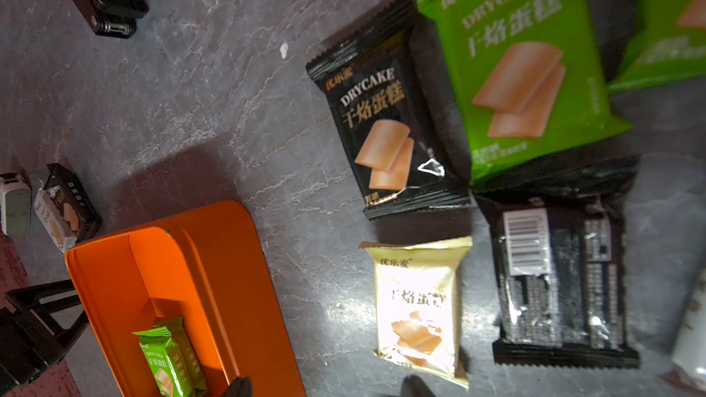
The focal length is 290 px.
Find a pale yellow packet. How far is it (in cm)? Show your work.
Position in the image: (417, 278)
Opposite edges: (416, 245), (422, 370)
Apparent span = sqrt((422 - 416)^2 + (370 - 245)^2) = 125 px
True span ≈ 6.9 cm
Depth = focal length * true span / apparent span = 290 * 6.9 / 125 = 16.0 cm
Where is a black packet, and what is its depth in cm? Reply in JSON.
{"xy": [371, 60], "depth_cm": 13.0}
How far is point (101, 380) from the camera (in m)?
0.502
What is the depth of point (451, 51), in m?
0.116
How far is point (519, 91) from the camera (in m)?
0.109
